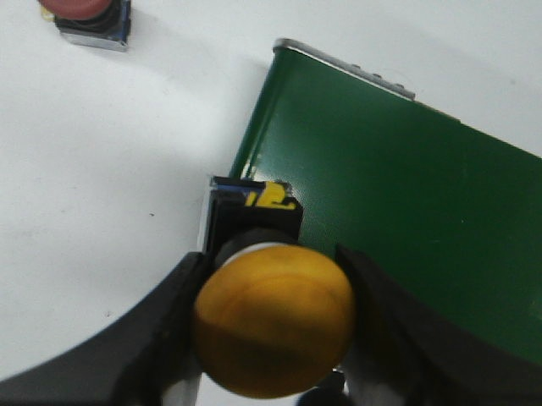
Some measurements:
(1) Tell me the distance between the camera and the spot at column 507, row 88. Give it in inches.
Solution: about 12.7 inches
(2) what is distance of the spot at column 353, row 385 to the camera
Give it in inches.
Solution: about 4.1 inches
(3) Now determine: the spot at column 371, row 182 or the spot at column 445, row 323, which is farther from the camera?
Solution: the spot at column 371, row 182
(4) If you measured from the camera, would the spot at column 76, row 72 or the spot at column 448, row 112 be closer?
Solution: the spot at column 76, row 72
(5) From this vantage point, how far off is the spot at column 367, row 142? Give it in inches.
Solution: about 9.0 inches
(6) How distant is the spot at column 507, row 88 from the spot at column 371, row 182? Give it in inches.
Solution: about 6.8 inches
